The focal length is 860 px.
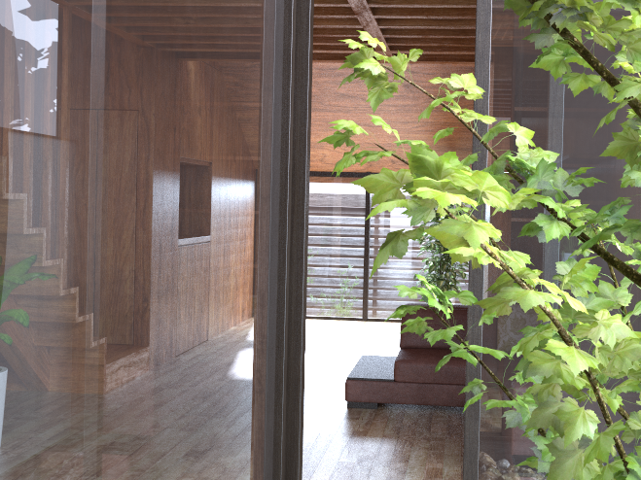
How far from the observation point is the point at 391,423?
4856mm

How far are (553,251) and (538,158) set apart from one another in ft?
2.70

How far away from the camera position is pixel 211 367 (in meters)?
1.97

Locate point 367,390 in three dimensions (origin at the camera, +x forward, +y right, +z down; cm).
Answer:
(517, 28, 90)

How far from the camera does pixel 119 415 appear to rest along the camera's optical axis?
4.77 feet

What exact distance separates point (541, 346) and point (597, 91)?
521 millimetres

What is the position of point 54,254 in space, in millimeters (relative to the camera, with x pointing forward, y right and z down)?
(1211, -361, 19)

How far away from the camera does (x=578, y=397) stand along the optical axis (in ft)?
4.82

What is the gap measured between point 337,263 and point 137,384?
757 cm

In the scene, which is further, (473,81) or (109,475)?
(473,81)

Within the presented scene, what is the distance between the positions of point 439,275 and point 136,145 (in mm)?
7064

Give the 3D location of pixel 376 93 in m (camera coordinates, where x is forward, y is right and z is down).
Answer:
(2.10, 0.14, -0.36)

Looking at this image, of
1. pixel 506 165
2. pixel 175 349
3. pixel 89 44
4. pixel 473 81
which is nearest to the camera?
pixel 89 44

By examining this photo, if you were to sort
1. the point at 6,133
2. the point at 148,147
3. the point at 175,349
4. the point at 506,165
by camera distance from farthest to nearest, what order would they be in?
the point at 506,165 > the point at 175,349 > the point at 148,147 > the point at 6,133

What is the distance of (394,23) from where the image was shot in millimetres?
5091

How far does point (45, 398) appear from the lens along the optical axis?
3.94 feet

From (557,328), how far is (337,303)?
7.86m

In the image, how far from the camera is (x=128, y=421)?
1497 millimetres

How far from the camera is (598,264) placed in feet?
8.30

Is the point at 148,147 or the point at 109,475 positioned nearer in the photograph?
the point at 109,475

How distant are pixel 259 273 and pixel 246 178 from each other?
1.00 ft

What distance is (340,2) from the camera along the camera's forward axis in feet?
15.0

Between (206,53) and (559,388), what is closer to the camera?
(559,388)
